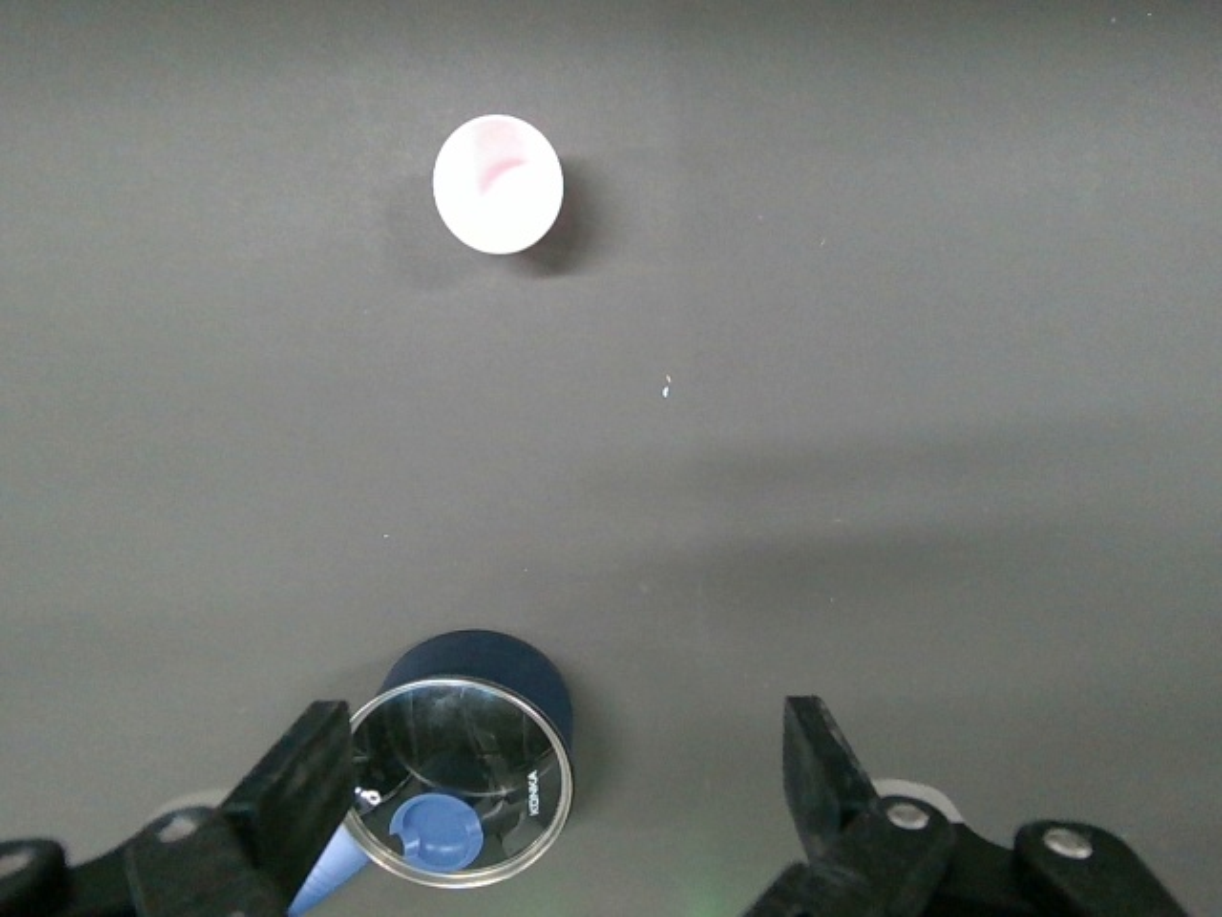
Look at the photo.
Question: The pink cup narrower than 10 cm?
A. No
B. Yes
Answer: B

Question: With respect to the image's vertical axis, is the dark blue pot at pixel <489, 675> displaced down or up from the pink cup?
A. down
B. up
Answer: A

